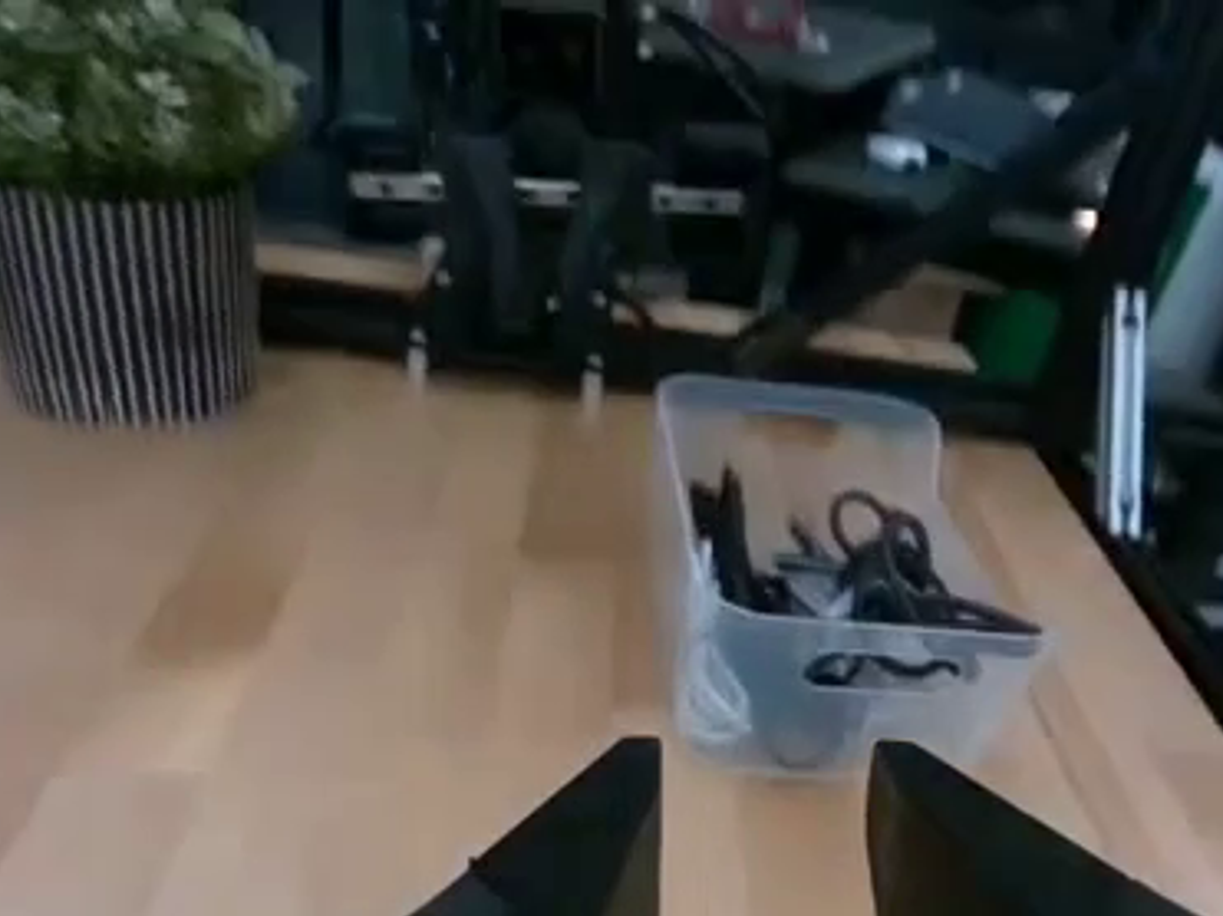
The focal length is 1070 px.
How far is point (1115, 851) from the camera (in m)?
0.42
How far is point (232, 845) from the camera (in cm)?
35.0
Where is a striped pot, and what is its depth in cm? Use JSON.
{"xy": [113, 278], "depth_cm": 50.6}
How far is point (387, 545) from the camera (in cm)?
50.3
